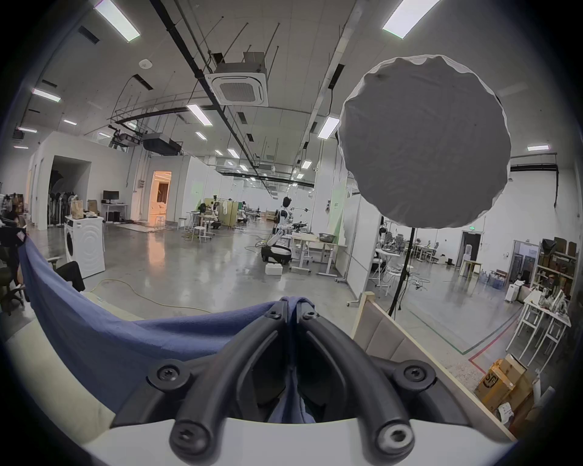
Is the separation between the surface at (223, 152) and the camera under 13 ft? no
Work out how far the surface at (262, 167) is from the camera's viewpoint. The distance between the lens and the surface at (262, 167) is 24.2 ft.
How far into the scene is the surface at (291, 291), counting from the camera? The camera's distance to the surface at (291, 291) comes out to 8.9 ft.
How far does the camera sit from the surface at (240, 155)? The camera sees the surface at (240, 155) at a depth of 23.3 ft.
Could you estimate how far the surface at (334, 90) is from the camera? In camera coordinates, the surface at (334, 90) has a depth of 11.8 ft.
